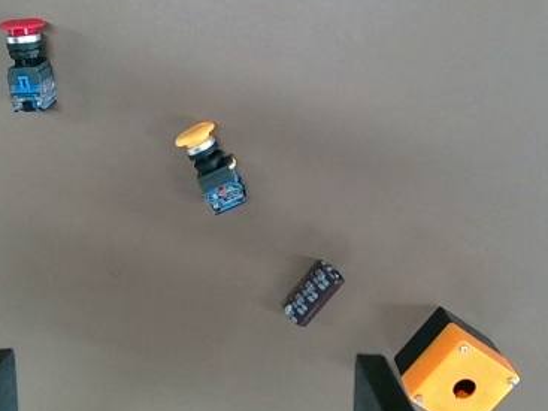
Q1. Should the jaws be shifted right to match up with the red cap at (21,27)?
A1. no

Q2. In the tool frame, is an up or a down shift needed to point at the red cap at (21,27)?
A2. up

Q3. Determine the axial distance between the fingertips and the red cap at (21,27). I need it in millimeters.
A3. 343 mm

